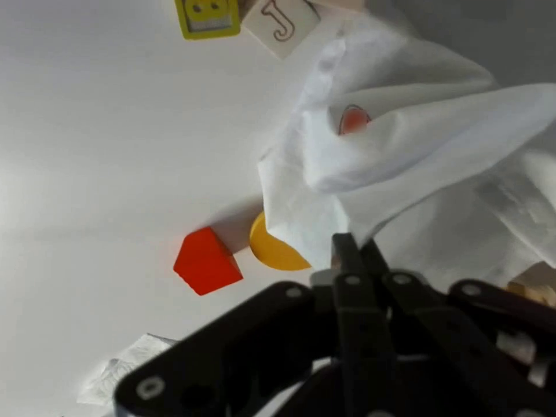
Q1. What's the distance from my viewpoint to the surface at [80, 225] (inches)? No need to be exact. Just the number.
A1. 13

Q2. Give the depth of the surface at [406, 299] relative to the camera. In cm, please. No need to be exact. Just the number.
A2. 12

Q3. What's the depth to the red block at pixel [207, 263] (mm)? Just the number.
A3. 325

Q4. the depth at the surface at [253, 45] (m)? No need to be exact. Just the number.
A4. 0.26

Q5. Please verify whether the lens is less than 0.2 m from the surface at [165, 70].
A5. Nope

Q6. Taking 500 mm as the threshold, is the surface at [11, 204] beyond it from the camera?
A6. Nope

